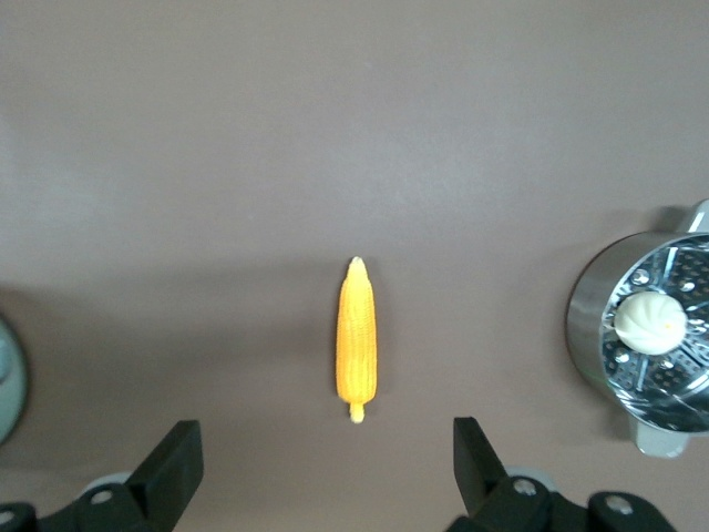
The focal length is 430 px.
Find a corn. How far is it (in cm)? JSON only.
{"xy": [356, 365], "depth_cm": 52.0}
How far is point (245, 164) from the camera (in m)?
0.520
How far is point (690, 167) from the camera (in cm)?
52.7
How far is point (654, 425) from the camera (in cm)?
51.2
